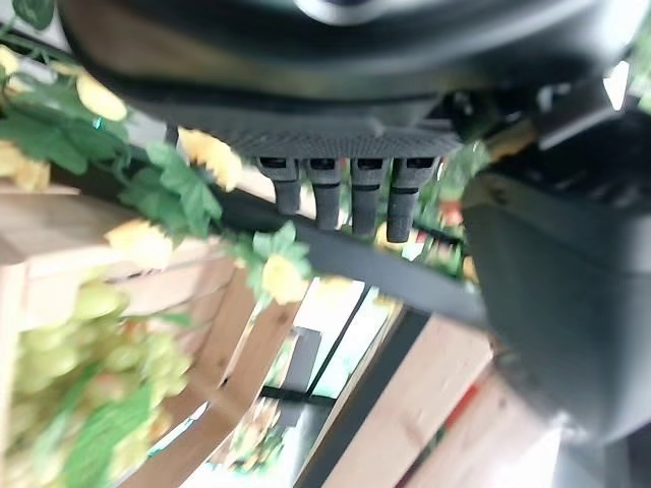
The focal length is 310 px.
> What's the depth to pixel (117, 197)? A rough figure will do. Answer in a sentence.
The distance between the lens and pixel (117, 197) is 18 centimetres.
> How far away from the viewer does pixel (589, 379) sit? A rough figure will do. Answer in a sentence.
The estimated depth of pixel (589, 379) from the camera is 6 centimetres.
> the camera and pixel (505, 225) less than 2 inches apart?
no
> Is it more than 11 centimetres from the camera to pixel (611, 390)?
no
